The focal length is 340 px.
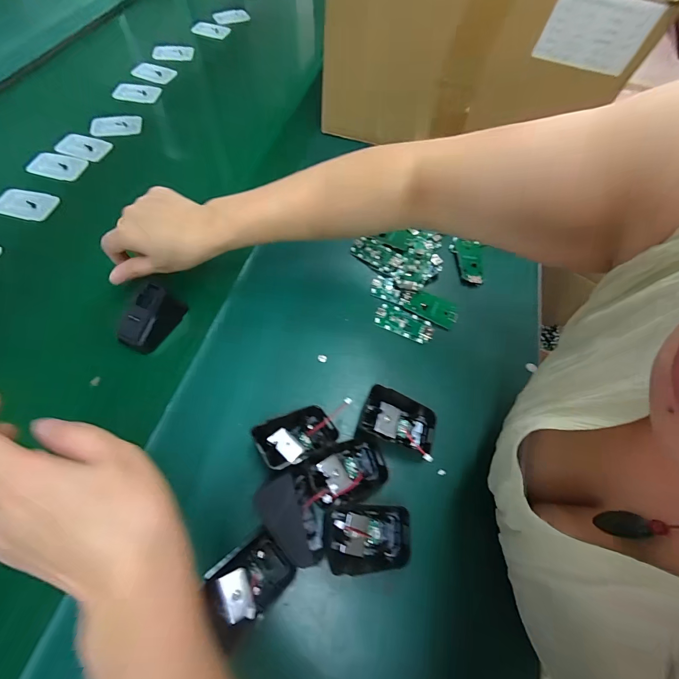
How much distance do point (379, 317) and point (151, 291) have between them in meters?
0.24

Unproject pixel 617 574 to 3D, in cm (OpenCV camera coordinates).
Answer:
(12.1, 10.3, 14.9)

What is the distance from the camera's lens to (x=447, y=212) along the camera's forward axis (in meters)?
0.28

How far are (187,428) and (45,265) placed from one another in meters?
0.33

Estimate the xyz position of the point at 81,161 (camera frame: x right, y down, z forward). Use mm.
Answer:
(-359, -248, 476)

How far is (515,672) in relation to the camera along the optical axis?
279mm

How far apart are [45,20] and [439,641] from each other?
147.5cm

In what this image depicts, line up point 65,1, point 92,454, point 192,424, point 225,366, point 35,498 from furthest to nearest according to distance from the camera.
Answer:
1. point 65,1
2. point 225,366
3. point 192,424
4. point 92,454
5. point 35,498

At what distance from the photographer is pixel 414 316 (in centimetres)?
38.2

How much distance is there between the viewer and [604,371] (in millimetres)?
187

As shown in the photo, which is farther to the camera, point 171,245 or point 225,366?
point 225,366

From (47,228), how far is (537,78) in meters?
0.64

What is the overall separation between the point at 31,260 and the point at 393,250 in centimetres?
45.5

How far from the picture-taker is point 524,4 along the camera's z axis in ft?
1.17

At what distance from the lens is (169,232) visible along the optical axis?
12.13 inches

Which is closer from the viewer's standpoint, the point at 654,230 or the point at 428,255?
the point at 654,230

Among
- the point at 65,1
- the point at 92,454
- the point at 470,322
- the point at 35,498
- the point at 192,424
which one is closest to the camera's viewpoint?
the point at 35,498

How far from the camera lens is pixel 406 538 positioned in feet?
0.89

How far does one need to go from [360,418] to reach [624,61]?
0.48m

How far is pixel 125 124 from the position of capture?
0.52 meters

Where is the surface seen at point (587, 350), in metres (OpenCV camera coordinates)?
(0.151, 0.006, 0.209)

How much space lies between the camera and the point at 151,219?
0.31 metres

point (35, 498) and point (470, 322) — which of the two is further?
point (470, 322)
